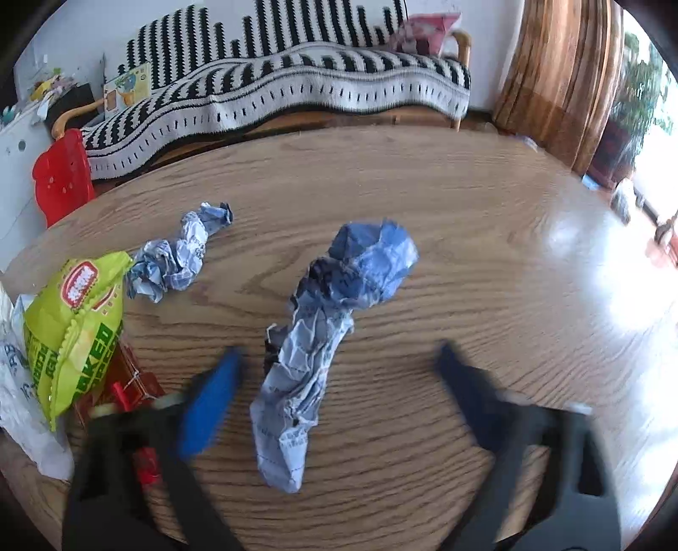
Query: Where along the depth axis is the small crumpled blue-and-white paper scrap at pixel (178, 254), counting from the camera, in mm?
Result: 124 mm
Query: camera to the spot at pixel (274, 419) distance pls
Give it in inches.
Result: 3.5 in
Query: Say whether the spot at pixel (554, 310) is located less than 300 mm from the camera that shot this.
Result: Yes
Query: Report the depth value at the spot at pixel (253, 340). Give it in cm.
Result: 12.7 cm
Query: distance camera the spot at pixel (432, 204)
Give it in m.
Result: 0.189 m
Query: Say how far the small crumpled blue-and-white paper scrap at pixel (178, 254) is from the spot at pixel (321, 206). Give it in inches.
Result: 4.2 in
